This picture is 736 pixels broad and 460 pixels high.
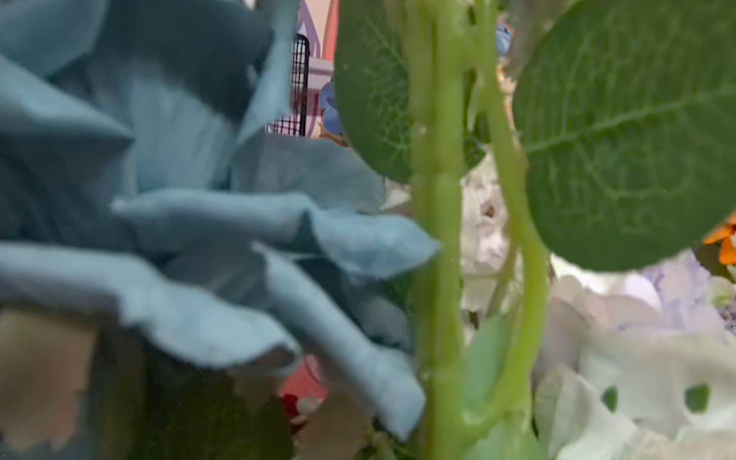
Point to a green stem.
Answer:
(436,268)

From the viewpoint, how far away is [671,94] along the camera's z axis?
2.55 inches

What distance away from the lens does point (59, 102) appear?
0.215 feet

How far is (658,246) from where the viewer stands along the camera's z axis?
0.066 m

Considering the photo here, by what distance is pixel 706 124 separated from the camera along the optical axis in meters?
0.063
